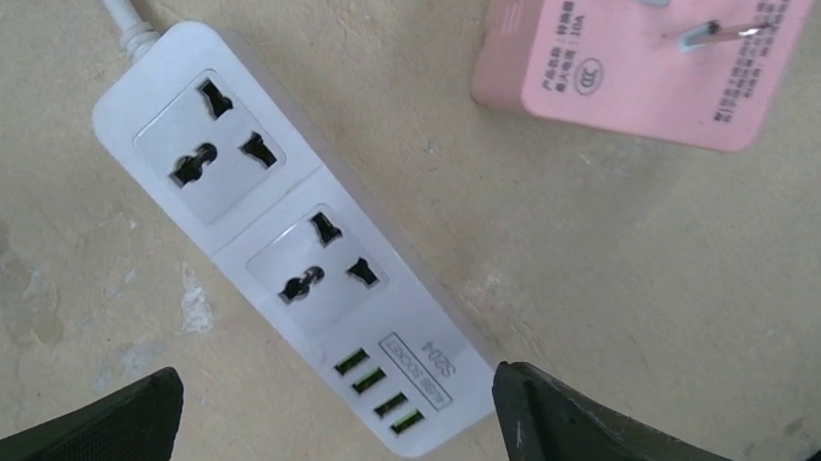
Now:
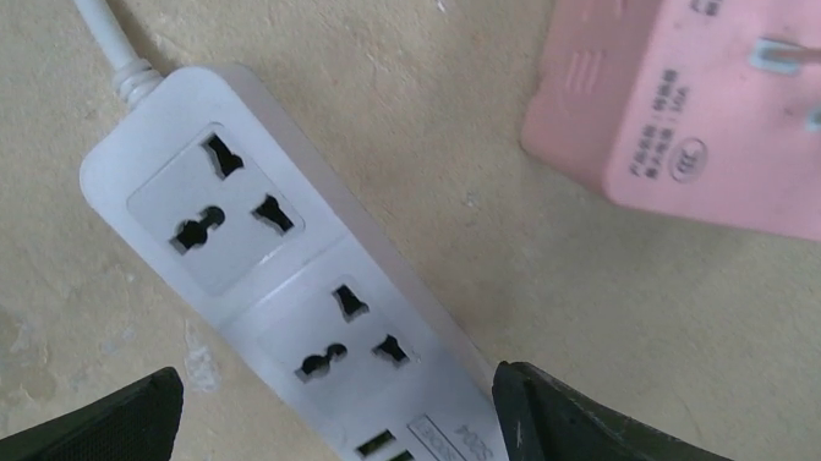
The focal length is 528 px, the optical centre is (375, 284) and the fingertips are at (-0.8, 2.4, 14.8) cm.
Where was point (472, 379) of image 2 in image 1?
[435, 299]
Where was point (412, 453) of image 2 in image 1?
[384, 370]
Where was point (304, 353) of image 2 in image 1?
[286, 276]
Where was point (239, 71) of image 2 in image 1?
[229, 31]
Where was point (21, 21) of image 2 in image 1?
out of view
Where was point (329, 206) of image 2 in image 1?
[306, 142]
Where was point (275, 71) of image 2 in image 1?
[260, 35]
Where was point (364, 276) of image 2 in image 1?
[337, 204]
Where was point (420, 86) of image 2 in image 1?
[384, 46]
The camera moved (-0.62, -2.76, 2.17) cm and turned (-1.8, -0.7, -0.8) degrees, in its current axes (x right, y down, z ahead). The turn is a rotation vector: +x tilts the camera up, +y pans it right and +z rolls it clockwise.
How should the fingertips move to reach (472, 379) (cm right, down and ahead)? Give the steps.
Same point in image 1: (435, 299)
Lens distortion: small
Without the rotation = (435, 299) rotated by (1.8, 0.7, 0.8) degrees = (441, 283)
Disparity in y = 283 - 379 = -96 px
Pixels from centre = 283 - 284 = -1 px
Depth = (focal length × move down - pixels from centre × move ahead) / disparity = (528 × (-2.76) - (-1) × 2.17) / (-96) = (-1457.28 - (-2.17)) / (-96) = -1455.11 / (-96) = 15.2 cm
Right of the camera = (x - centre x) × depth / focal length = (472 - 375) × 15.2 / 528 = 2.8 cm
Down from the camera = (y - centre y) × depth / focal length = (379 - 284) × 15.2 / 528 = 2.7 cm
From the fingertips = (right, down, depth) - fingertips = (2.8, 2.7, 15.2) - (-0.8, 2.4, 14.8) = (3.6, 0.3, 0.4) cm
Would the fingertips close on that exact spot? maybe
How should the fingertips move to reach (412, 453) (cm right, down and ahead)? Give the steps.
Same point in image 1: (384, 370)
Lens distortion: small
Without the rotation = (384, 370) rotated by (1.8, 0.7, 0.8) degrees = (389, 353)
Disparity in y = 353 - 453 = -100 px
Pixels from centre = 353 - 284 = 69 px
Depth = (focal length × move down - pixels from centre × move ahead) / disparity = (528 × (-2.76) - 69 × 2.17) / (-100) = (-1457.28 - 149.73) / (-100) = -1607.01 / (-100) = 16.1 cm
Right of the camera = (x - centre x) × depth / focal length = (412 - 375) × 16.1 / 528 = 1.1 cm
Down from the camera = (y - centre y) × depth / focal length = (453 - 284) × 16.1 / 528 = 5.2 cm
From the fingertips = (right, down, depth) - fingertips = (1.1, 5.2, 16.1) - (-0.8, 2.4, 14.8) = (1.9, 2.8, 1.3) cm
Would the fingertips close on that exact spot? no
